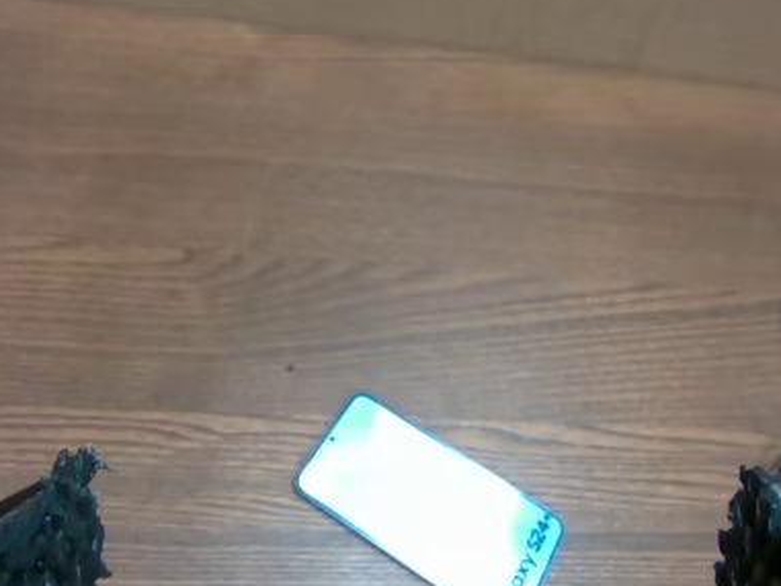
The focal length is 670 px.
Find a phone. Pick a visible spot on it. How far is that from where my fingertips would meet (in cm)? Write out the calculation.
Where the fingertips would meet: pixel (415, 509), depth ≈ 9.5 cm
Phone: pixel (427, 505), depth ≈ 40.7 cm
Forward = object depth - fingertip depth = 40.7 - 9.5 = 31.2 cm
Right of the fingertips ≈ 0.4 cm
Down from the fingertips ≈ 10.8 cm
Distance = √(forward² + right² + down²) = √(31.2² + 0.4² + 10.8²) = 33.0 cm
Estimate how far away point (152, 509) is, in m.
0.387
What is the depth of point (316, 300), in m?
0.477
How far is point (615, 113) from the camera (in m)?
0.640
